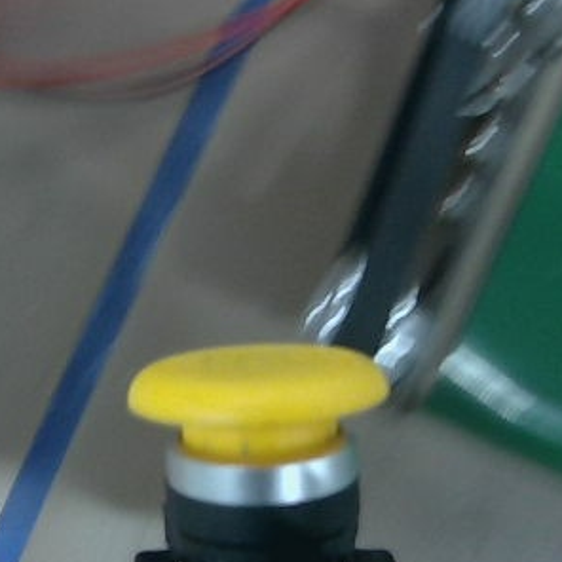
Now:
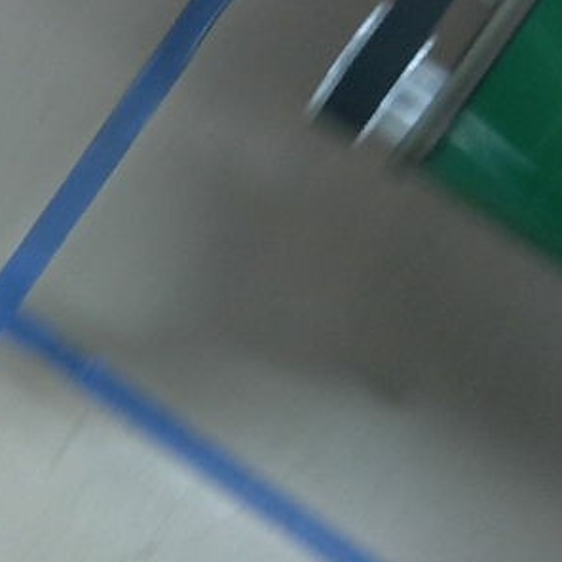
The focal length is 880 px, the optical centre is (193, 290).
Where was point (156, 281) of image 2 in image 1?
[155, 498]
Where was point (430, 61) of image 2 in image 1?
[417, 299]
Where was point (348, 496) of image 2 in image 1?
out of view
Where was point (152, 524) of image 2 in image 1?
out of view
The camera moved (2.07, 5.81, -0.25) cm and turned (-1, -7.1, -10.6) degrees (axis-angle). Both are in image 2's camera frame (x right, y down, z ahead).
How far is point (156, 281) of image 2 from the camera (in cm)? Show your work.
In image 1: (155, 498)
Lens distortion: small
With the camera's turn undone = (155, 498) rotated by (1, 7.1, 10.6) degrees = (227, 481)
Shift in y = 481 - 281 = 200 px
Pixels from centre = 481 - 290 = 191 px
Depth = (focal length * move down - pixels from centre * move ahead) / shift = (880 * 5.81 - 191 * (-0.25)) / 200 = (5112.8 - (-47.75)) / 200 = 5160.55 / 200 = 25.8 cm
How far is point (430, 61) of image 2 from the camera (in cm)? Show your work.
In image 1: (417, 299)
Lens distortion: small
With the camera's turn undone = (417, 299) rotated by (1, 7.1, 10.6) degrees = (532, 337)
Shift in y = 337 - 61 = 276 px
Pixels from centre = 337 - 290 = 47 px
Depth = (focal length * move down - pixels from centre * move ahead) / shift = (880 * 5.81 - 47 * (-0.25)) / 276 = (5112.8 - (-11.75)) / 276 = 5124.55 / 276 = 18.6 cm
